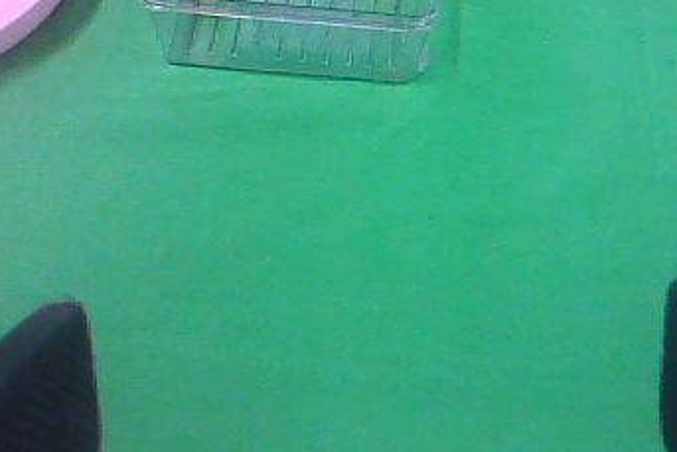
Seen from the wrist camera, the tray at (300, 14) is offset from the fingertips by 21 millimetres to the left.
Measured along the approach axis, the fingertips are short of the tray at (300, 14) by 315 millimetres.
